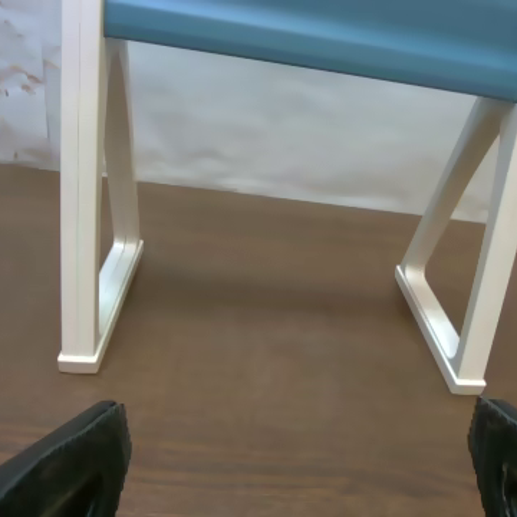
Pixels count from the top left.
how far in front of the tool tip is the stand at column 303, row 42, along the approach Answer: That'd be 9.3 inches.
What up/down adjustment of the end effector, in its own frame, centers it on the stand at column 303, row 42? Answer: Shift 2.2 inches up.
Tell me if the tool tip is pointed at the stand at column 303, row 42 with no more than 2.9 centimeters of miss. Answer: No.
